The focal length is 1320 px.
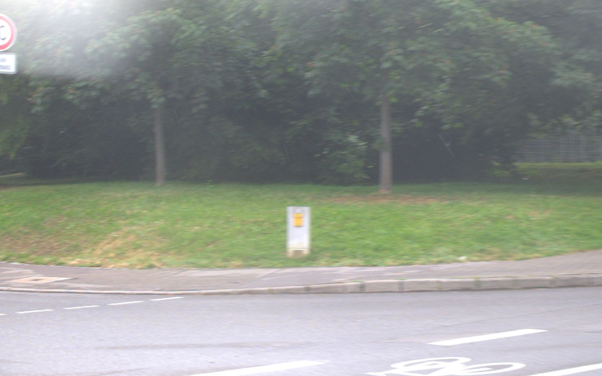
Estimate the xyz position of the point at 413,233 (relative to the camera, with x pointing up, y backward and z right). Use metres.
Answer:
(-0.77, -22.50, 1.91)

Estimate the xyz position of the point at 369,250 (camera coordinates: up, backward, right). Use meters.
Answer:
(-1.03, -21.86, 1.13)

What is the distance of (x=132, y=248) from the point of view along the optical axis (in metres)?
23.7

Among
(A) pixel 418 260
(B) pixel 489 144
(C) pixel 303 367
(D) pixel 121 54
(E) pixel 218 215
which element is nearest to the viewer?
(C) pixel 303 367

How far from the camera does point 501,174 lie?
40119 mm

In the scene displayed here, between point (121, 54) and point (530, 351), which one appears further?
point (121, 54)

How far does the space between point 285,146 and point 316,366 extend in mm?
22916

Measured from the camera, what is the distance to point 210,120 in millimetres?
33171

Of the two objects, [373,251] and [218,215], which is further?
[218,215]

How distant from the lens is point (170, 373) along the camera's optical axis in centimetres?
1089

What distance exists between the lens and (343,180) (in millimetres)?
32880

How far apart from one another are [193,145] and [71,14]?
6.03 meters

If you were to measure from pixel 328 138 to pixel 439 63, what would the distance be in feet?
24.5

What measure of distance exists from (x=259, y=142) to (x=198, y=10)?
4.92 metres

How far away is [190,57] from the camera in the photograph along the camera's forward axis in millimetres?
29248

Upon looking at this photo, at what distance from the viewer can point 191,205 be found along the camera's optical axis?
26.7 m

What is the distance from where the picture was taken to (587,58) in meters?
27.5

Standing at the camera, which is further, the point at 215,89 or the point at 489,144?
the point at 489,144

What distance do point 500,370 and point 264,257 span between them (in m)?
11.6

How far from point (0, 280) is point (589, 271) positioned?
29.9 ft

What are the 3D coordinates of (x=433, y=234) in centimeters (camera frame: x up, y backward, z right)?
(-79, -2249, 225)

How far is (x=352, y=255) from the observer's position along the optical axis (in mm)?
21785

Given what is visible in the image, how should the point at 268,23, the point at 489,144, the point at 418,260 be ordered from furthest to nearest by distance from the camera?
1. the point at 489,144
2. the point at 268,23
3. the point at 418,260
